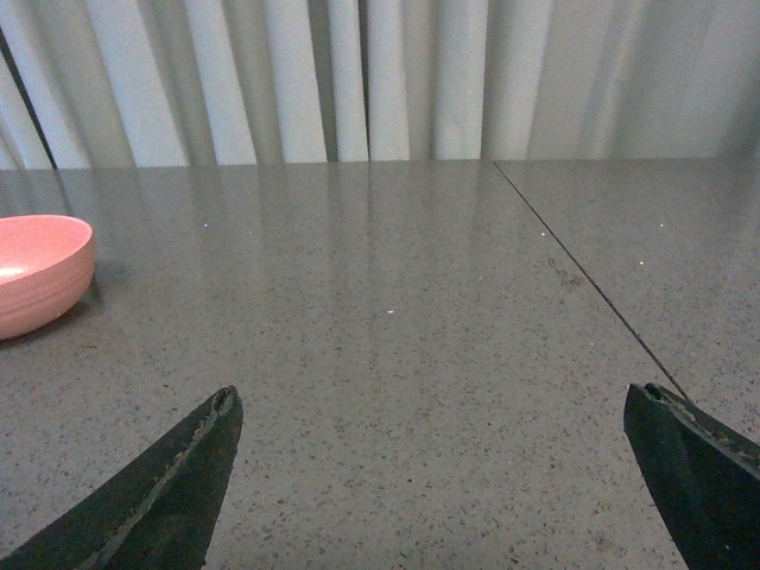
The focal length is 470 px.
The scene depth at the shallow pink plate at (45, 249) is 38.3 cm.
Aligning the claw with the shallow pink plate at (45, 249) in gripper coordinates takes 28.3 cm left and 9.3 cm down.
